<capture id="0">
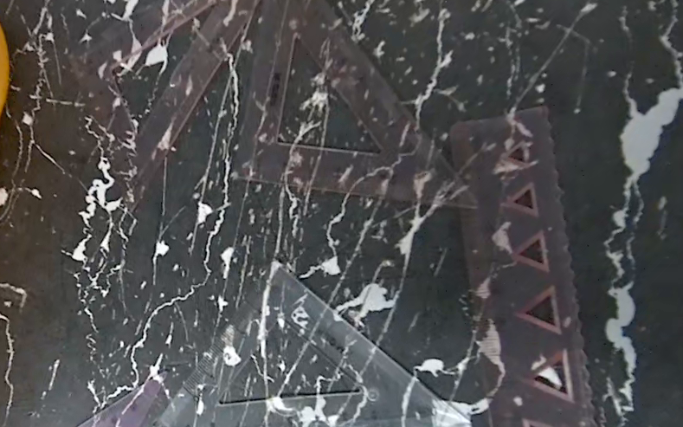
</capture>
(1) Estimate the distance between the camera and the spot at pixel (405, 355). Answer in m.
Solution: Around 0.218 m.
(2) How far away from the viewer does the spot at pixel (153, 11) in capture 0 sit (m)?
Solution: Around 0.246 m.
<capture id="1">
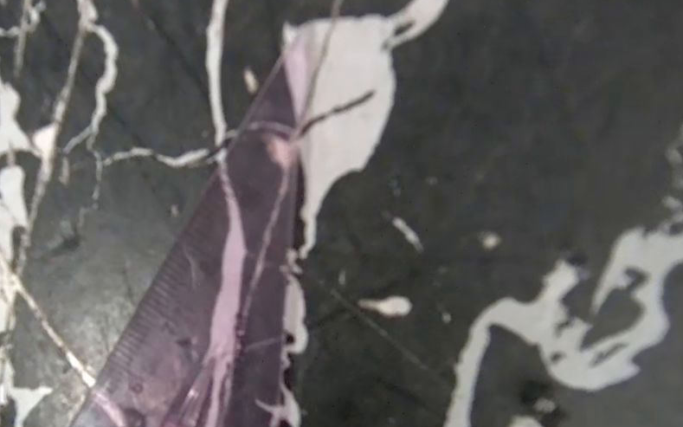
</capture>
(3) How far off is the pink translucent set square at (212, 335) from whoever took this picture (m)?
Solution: Around 0.077 m.
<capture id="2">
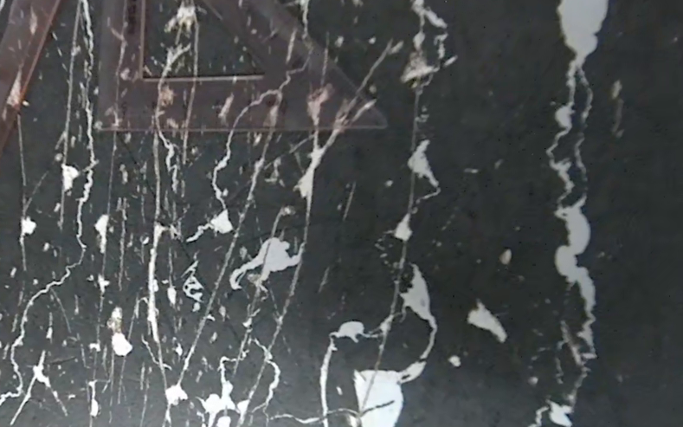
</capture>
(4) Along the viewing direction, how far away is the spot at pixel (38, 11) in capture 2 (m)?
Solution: Around 0.186 m.
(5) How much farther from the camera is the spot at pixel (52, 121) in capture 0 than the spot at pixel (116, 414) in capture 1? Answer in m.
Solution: 0.163 m.
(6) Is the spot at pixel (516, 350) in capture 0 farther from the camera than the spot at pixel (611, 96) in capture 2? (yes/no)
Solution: Yes.
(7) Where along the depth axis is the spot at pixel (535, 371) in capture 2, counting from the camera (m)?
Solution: Around 0.171 m.
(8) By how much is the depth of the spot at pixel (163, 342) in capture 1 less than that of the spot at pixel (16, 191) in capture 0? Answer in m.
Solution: 0.161 m.
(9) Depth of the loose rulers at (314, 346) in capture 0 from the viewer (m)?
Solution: Around 0.219 m.
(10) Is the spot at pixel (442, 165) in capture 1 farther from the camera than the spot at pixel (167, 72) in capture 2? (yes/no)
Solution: No.
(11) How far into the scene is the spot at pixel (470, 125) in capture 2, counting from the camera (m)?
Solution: Around 0.174 m.
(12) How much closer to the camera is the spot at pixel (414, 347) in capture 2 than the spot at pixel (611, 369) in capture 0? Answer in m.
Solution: 0.040 m.
